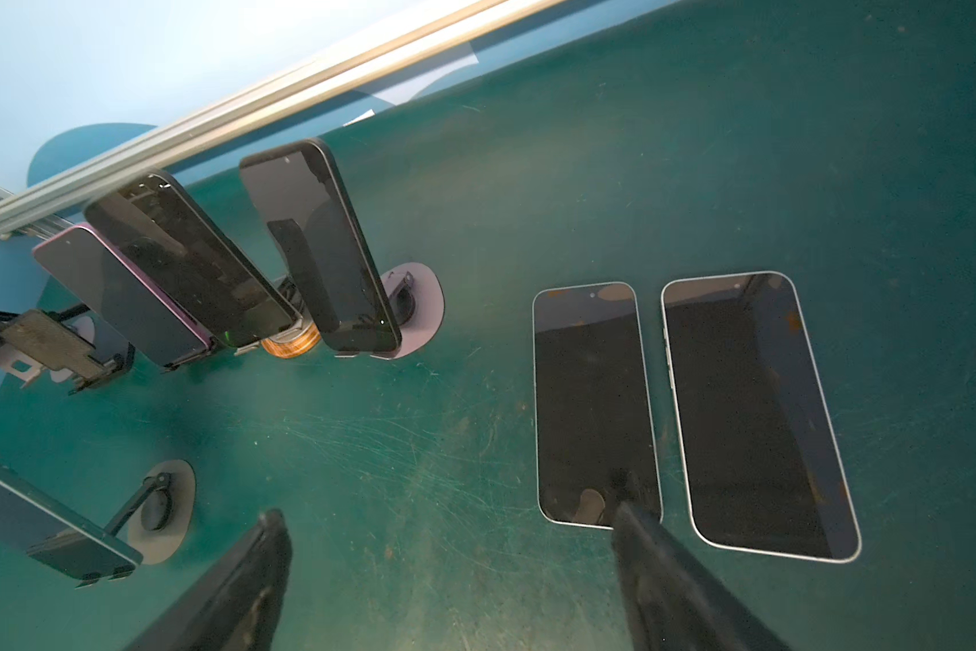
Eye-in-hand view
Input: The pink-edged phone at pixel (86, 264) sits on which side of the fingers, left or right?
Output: left
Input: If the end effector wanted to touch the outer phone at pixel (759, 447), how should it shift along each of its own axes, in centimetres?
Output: 18.0 to the right, 7.8 down, 9.8 forward
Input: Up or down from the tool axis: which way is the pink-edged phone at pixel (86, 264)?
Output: down
